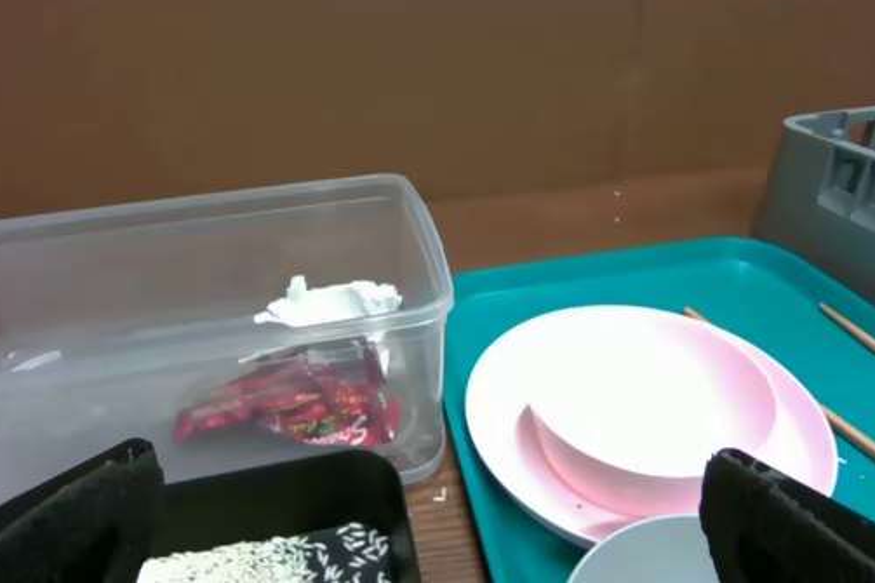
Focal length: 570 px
Operator: Report the distance the pink plate at 799,451 lies ahead of the fingertips along the gripper's heading.
Robot: The pink plate at 799,451: 5.6 inches.
Operator: Fingertips to the teal tray at 740,279: how far?
Robot: Roughly 16.9 inches.
Operator: In which direction and by how much should the end effector translate sideways to align with the pink plate at 799,451?
Robot: About 7.2 inches right, I think.
